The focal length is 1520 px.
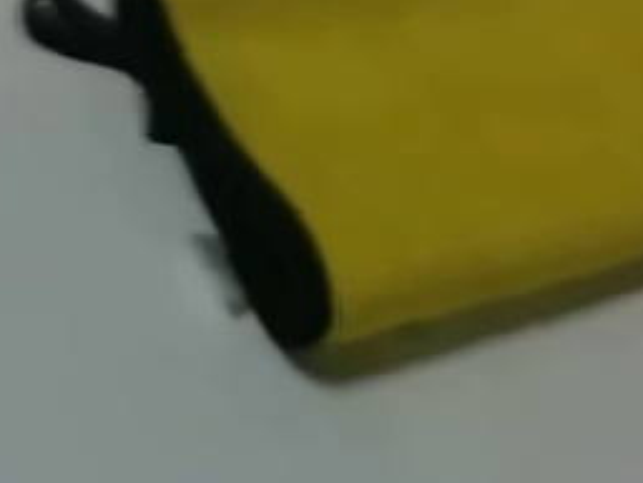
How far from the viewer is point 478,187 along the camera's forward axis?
0.368 metres

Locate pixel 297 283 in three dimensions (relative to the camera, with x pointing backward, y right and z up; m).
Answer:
(-0.351, -0.005, -0.009)

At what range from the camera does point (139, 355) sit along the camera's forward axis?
363 millimetres

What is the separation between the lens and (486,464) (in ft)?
1.155

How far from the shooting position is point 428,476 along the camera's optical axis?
13.75 inches

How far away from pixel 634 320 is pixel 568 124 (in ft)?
0.166

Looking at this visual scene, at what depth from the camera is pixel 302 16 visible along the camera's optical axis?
1.304ft

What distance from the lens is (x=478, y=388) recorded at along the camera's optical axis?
1.196ft

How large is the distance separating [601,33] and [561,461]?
0.116m

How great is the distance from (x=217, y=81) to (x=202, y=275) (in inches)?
1.89

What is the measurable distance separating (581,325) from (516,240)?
3.3 centimetres

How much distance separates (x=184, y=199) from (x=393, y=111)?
5.8 cm

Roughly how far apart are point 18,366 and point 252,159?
0.074 metres

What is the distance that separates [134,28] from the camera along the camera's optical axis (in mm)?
399

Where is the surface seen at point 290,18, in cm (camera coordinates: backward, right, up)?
(-39.6, -0.8, 5.7)

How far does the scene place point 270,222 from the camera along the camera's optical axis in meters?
0.356

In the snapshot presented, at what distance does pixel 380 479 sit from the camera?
34.8 cm

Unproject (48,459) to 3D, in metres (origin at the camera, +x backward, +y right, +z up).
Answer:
(-0.344, -0.062, -0.050)
